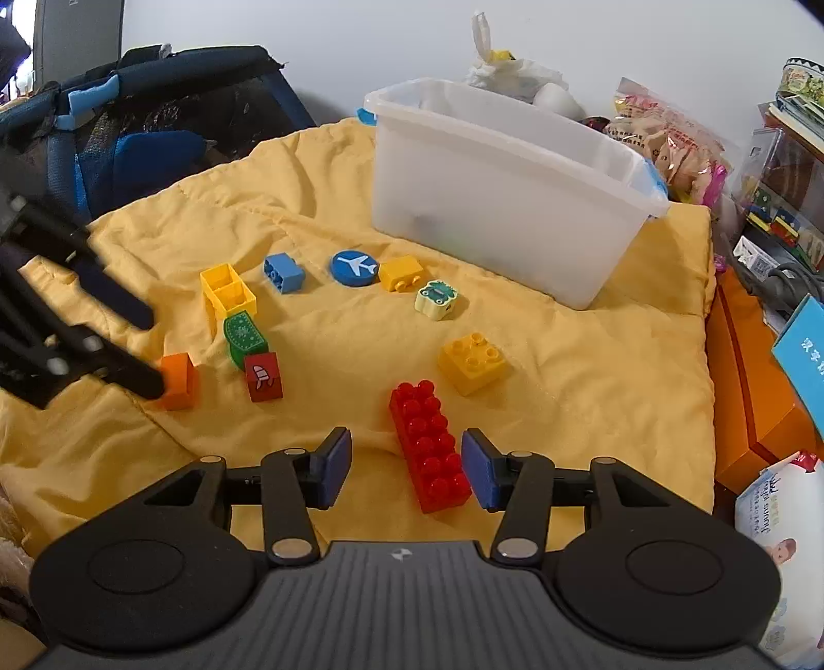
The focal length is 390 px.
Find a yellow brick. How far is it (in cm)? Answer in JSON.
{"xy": [470, 361], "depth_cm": 24.4}
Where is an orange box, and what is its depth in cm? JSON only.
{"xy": [178, 370], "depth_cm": 20.0}
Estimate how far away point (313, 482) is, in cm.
9.0
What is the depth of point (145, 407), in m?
0.187
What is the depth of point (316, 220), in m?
0.370
